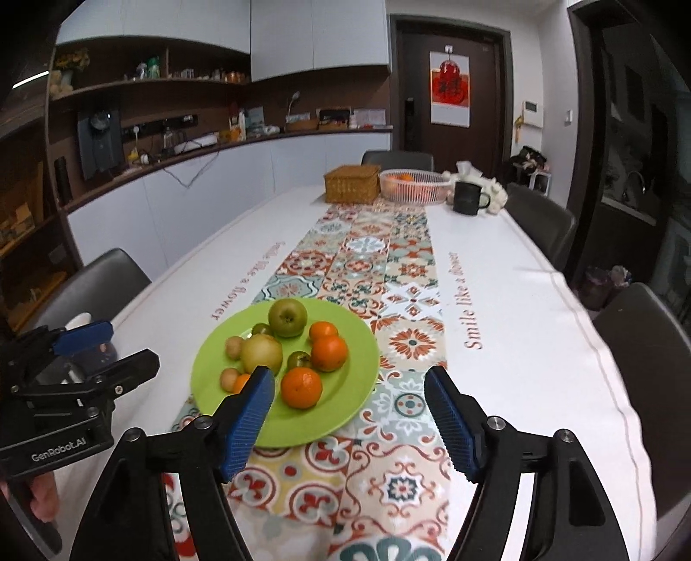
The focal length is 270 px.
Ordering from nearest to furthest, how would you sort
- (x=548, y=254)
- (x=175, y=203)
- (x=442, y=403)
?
1. (x=442, y=403)
2. (x=548, y=254)
3. (x=175, y=203)

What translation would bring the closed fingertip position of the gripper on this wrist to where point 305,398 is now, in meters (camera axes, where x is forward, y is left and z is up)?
(0.104, 0.042, -0.057)

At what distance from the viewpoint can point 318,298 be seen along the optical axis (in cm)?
37.1

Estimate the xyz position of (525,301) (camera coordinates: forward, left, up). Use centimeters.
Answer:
(38.3, -30.0, -0.8)

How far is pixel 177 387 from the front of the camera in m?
0.267

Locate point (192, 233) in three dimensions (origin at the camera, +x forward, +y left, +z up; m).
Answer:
(1.137, 0.785, 0.317)

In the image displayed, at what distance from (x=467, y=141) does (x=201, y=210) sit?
6.771ft

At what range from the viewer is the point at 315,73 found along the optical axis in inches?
56.16

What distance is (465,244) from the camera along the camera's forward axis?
0.559 metres

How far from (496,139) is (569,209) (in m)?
0.933

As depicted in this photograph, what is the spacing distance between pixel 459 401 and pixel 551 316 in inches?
15.46

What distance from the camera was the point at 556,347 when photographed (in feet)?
0.962

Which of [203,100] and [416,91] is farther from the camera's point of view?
[416,91]

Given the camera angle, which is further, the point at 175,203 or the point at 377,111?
the point at 377,111

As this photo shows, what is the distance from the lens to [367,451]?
214 mm

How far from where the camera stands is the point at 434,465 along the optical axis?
7.73 inches

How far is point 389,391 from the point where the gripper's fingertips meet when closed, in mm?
159

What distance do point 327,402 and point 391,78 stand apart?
217.6cm

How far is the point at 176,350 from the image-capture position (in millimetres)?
318

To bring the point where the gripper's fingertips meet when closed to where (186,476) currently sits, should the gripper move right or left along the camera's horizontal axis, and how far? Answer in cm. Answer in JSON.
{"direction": "left", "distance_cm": 4.5}

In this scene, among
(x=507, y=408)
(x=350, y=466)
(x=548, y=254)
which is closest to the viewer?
(x=350, y=466)

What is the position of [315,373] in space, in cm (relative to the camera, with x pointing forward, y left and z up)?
(24.5, 3.3, -7.3)

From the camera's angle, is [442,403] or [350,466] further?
[350,466]

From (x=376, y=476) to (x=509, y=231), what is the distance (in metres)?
0.709

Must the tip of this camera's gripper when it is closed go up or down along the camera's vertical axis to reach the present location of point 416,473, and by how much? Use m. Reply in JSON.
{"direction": "down", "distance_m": 0.119}

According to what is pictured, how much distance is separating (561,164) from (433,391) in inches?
81.92

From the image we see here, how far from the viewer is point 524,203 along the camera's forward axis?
683mm
